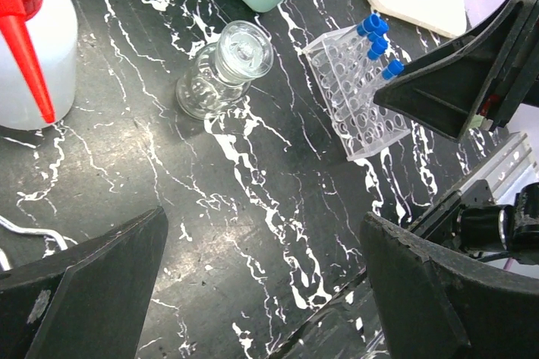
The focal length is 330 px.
What is the separation between the fingertips and the blue cap near (371, 24), in mm? Number only.
223
Tell me whether the jaws would still fall short of the white squeeze bottle near (13, 30) once pushed 30 millimetres along their axis.
no
sideways offset the white squeeze bottle near (13, 30) vs gripper
Use mm.
left by 77
